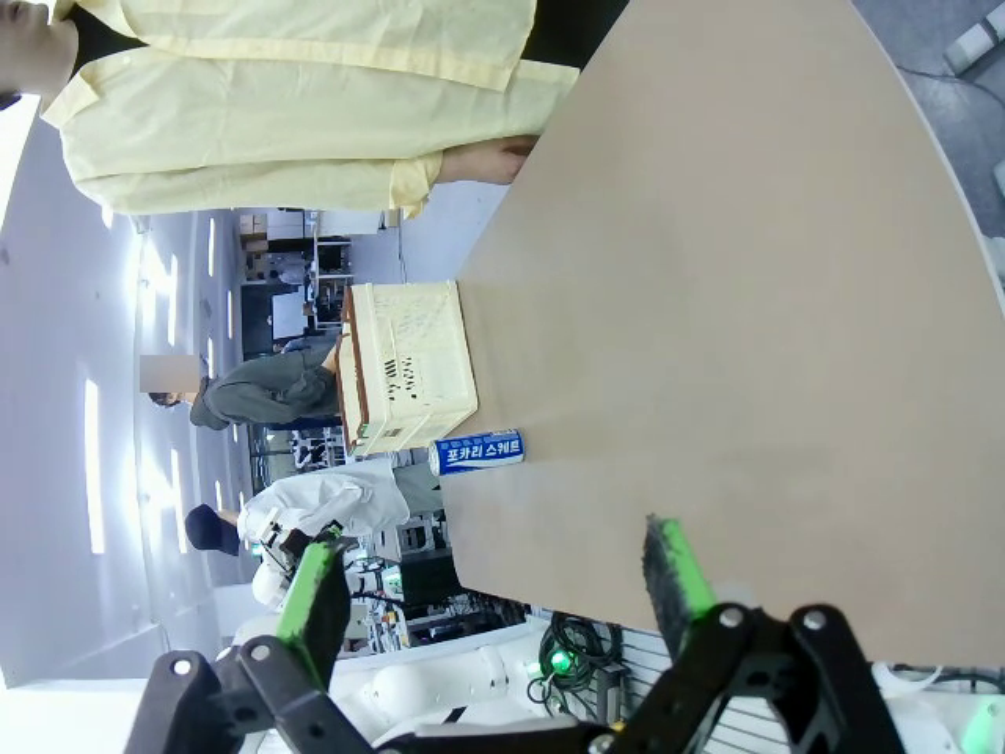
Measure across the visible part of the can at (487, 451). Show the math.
True size ≈ 13.7 cm
Endpoints: (430, 459), (524, 446)
Size in pixels = √((524 - 430)² + (459 - 446)²) = 95 px
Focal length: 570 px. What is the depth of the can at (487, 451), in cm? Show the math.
Depth = focal length · true size / size in pixels = 570 · 13.7 / 95 = 82.2 cm
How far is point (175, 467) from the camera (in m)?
4.475
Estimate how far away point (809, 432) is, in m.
0.351
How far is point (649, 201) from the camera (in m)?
0.490
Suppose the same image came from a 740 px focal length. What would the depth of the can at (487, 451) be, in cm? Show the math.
Depth = focal length · true size / size in pixels = 740 · 13.7 / 95 = 106.7 cm
